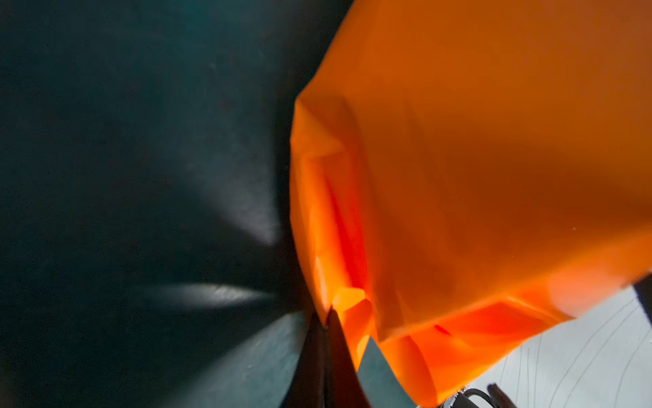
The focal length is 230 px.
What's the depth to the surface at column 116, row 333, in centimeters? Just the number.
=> 5.8
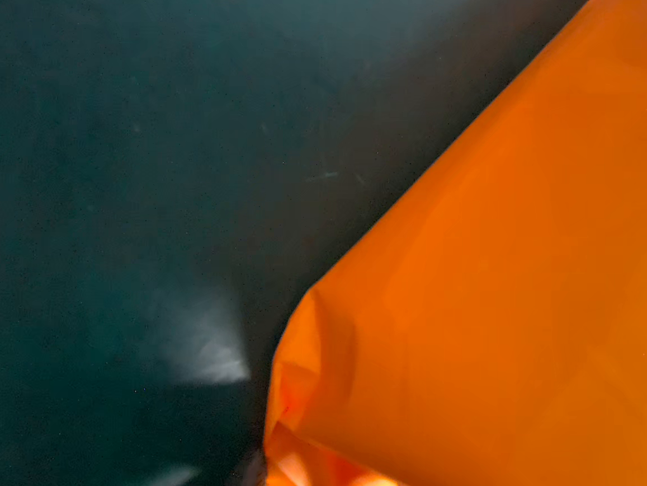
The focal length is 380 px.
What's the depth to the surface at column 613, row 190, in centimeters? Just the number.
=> 9.4
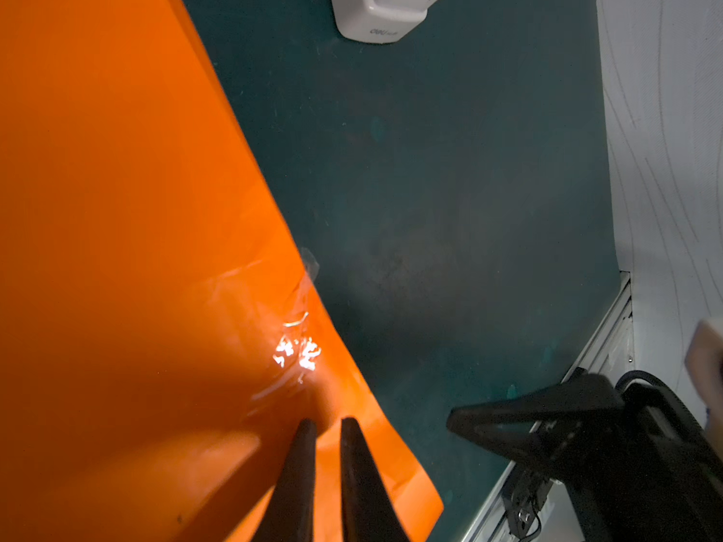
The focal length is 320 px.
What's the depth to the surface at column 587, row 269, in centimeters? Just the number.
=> 43.4
